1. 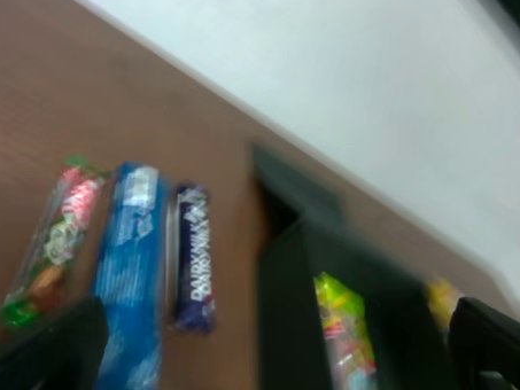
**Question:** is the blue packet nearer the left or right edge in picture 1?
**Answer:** left

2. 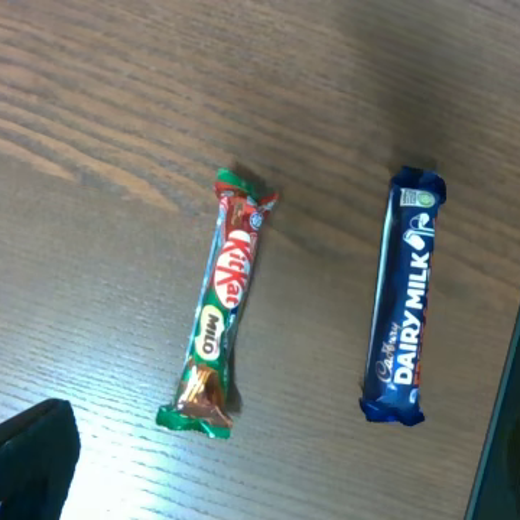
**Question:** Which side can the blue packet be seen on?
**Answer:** right

